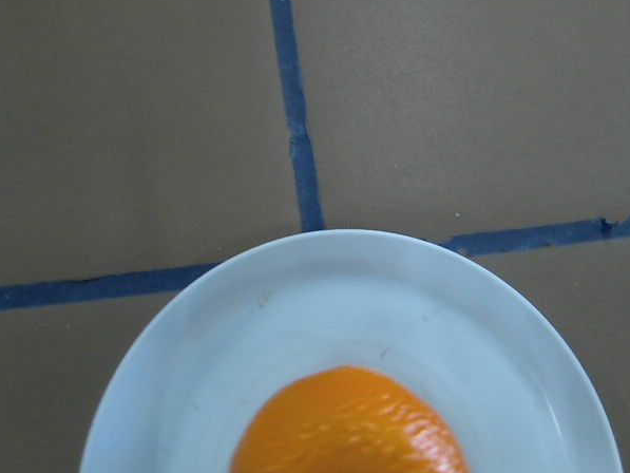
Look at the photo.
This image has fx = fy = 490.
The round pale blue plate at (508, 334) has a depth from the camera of nineteen centimetres.
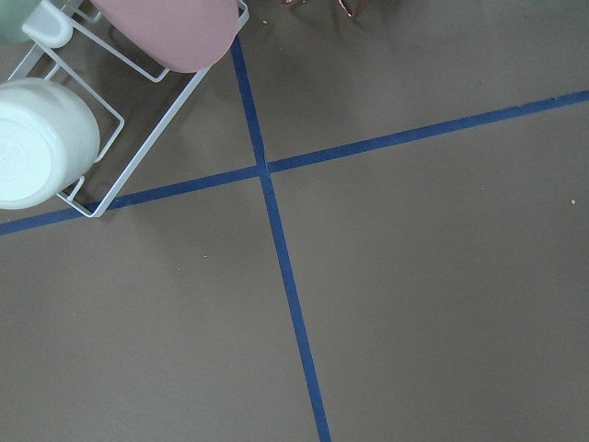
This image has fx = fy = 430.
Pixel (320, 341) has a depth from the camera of thirty-eight centimetres.
